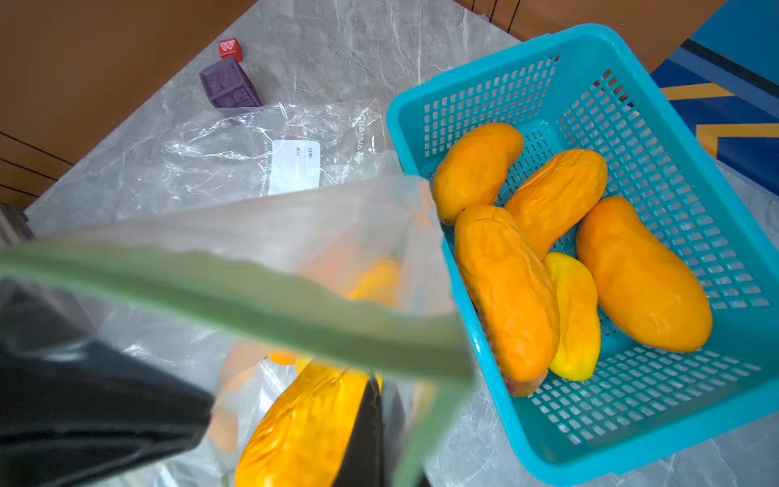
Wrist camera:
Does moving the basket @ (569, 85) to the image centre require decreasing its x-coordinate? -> yes
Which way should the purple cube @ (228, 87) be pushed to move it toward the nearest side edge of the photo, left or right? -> left
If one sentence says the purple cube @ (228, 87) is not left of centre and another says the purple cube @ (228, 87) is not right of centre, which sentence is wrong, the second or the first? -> the first
